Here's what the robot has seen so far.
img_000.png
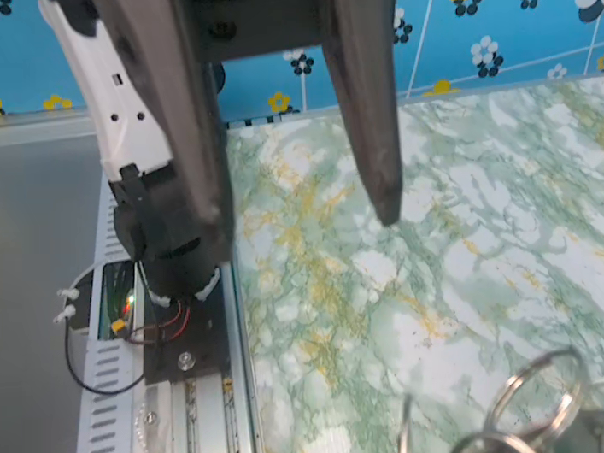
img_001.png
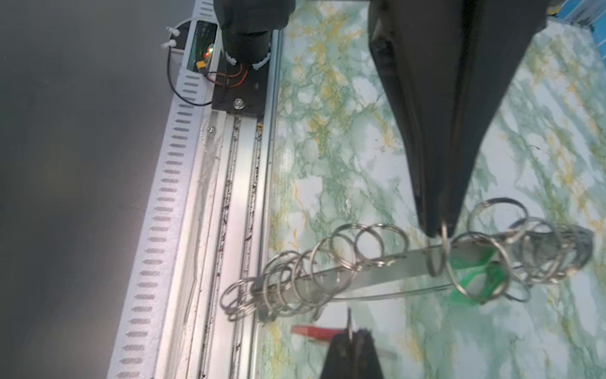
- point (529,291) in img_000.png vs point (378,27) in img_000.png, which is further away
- point (529,291) in img_000.png
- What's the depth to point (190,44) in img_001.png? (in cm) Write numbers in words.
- fifty-two centimetres
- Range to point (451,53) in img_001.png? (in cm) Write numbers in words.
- nine centimetres
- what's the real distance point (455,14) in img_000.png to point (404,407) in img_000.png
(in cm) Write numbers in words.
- fifty-six centimetres
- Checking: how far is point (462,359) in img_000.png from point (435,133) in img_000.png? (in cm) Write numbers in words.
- thirty-two centimetres
